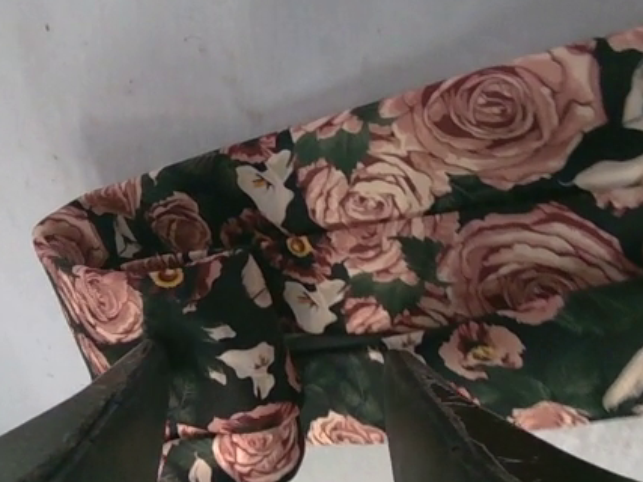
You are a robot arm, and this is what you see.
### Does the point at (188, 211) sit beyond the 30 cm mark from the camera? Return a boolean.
false

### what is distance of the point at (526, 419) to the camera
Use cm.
about 14.2 cm

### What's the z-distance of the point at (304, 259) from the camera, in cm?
about 15.8 cm

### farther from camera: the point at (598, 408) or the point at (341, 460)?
the point at (341, 460)

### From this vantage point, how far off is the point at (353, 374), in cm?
about 16.2 cm

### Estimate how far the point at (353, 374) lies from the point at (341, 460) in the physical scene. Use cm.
about 4.3 cm

